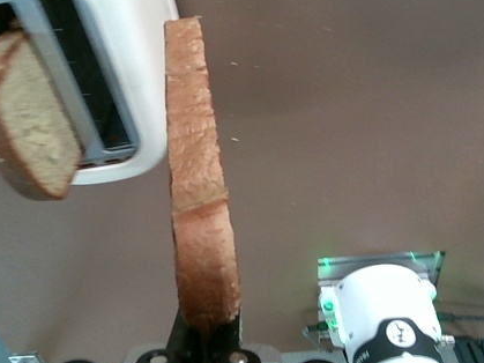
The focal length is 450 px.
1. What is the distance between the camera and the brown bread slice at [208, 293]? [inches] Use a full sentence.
The distance between the lens and the brown bread slice at [208, 293] is 5 in.
